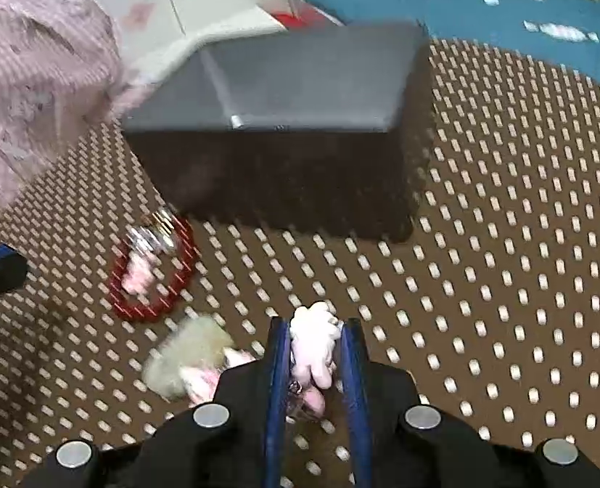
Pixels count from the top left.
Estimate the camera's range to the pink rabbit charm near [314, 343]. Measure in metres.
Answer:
Approximately 0.127 m.
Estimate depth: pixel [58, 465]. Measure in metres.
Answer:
It's roughly 0.064 m from the lens.
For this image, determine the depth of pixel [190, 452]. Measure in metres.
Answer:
Around 0.071 m.
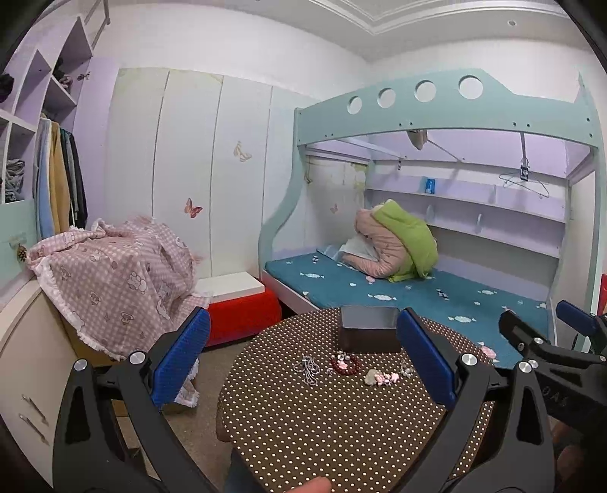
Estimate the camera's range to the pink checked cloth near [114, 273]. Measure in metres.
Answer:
Approximately 0.577 m.
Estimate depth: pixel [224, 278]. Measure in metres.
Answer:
It's roughly 1.569 m from the lens.
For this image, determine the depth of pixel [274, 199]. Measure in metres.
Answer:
Around 1.746 m.
